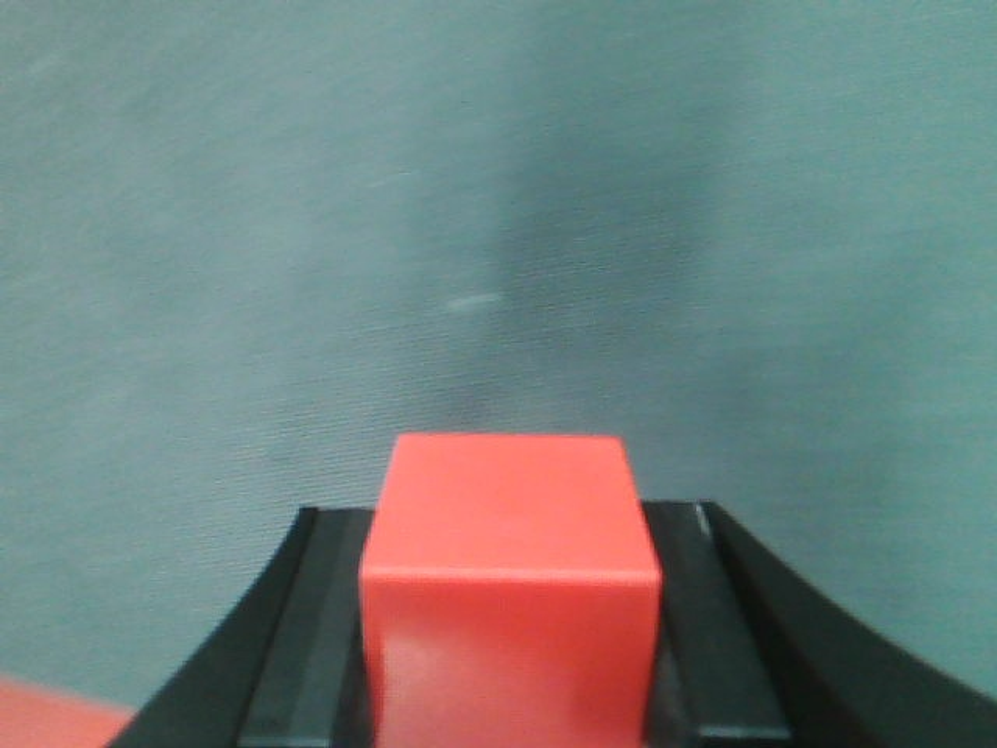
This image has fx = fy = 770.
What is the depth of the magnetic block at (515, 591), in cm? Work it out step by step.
True span: about 3.3 cm
Opposite edges: (362, 591), (659, 591)
Apparent span = 659 - 362 = 297 px
Depth = focal length * true span / apparent span = 770 * 3.3 / 297 = 8.6 cm
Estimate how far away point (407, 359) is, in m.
0.219
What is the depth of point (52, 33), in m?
0.227
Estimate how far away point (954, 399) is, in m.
0.205
